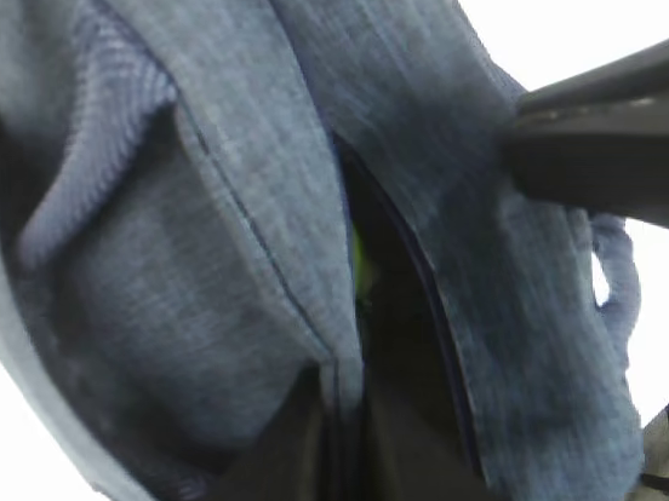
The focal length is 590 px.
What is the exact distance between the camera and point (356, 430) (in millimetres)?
98

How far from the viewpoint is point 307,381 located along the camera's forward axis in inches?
4.33

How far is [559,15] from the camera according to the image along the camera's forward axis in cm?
48.8

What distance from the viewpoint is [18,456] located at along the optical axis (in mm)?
263

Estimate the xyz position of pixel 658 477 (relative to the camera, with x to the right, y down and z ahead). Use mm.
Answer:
(767, 537, 1433)

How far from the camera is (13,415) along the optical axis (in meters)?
0.260

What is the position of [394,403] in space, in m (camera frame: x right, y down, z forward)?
(0.010, 0.026, 0.102)

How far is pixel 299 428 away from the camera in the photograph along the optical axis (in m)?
0.089

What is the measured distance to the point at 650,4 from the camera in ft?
1.839

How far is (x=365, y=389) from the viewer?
0.103 meters

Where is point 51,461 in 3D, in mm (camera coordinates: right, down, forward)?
(-125, 93, 267)

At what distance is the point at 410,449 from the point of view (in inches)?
3.36
